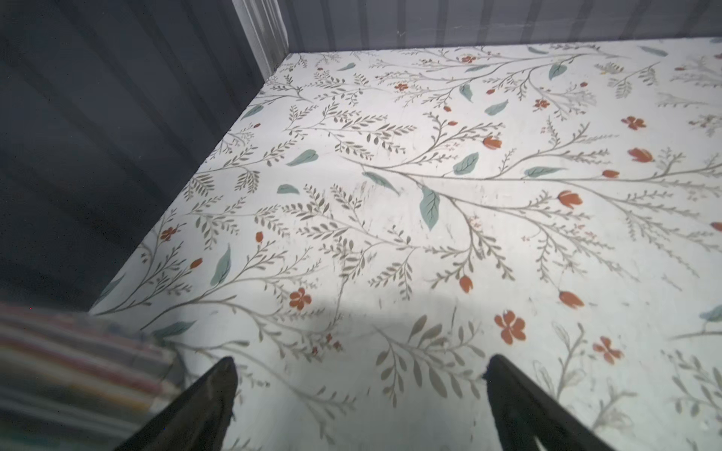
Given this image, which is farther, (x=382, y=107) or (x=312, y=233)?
(x=382, y=107)

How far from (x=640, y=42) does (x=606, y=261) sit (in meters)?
0.29

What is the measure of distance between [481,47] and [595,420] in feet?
1.18

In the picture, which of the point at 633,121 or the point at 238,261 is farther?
the point at 633,121

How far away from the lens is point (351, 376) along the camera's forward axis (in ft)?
0.46

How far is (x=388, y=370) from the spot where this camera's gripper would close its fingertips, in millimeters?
54

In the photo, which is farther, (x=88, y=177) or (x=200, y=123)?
(x=200, y=123)

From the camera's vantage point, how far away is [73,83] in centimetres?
20.7

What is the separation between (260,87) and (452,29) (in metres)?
0.31

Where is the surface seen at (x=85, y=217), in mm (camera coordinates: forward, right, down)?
(221, -242, -6)

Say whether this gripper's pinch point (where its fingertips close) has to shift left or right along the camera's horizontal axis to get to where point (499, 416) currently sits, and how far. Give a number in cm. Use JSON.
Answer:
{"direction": "right", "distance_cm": 4.8}

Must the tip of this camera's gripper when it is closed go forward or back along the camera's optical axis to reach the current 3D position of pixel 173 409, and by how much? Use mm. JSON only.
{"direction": "back", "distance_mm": 25}

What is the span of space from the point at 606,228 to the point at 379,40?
1.237 ft

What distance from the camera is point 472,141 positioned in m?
0.23

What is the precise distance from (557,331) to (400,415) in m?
0.10

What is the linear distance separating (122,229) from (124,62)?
148mm

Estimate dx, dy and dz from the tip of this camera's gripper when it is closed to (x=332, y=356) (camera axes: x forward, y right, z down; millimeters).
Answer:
(53, -16, 20)

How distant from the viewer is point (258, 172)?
0.809ft

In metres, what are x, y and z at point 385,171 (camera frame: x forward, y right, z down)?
(0.224, 0.021, -0.045)

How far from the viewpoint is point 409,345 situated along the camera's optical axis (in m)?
0.14

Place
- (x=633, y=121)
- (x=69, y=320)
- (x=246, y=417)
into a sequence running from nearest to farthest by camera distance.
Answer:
(x=69, y=320) → (x=246, y=417) → (x=633, y=121)

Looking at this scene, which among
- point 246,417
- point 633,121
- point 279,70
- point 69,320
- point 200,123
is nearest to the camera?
point 69,320

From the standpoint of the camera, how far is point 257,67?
16.43 inches

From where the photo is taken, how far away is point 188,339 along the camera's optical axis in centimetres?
16.5

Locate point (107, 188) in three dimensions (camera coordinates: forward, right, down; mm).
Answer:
(235, -236, -33)

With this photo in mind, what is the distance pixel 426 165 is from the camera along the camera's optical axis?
221 millimetres

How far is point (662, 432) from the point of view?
0.11 meters
